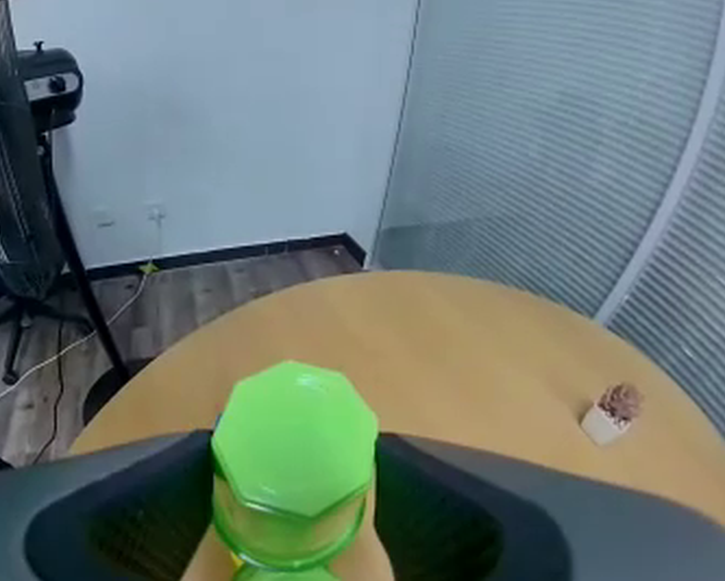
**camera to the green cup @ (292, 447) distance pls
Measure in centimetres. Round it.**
roughly 9 cm

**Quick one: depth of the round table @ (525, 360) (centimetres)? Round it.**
roughly 50 cm

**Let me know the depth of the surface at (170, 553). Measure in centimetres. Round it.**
roughly 7 cm

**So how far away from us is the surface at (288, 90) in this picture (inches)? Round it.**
roughly 48 in

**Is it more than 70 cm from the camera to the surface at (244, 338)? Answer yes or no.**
no

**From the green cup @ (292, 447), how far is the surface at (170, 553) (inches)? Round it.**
roughly 2 in

